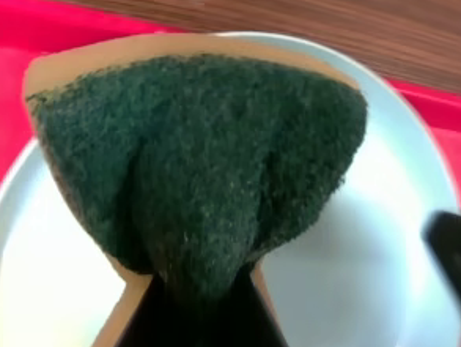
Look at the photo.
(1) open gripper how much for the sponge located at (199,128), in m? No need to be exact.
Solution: 0.05 meters
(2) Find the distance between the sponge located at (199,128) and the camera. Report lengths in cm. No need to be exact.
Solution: 8 centimeters
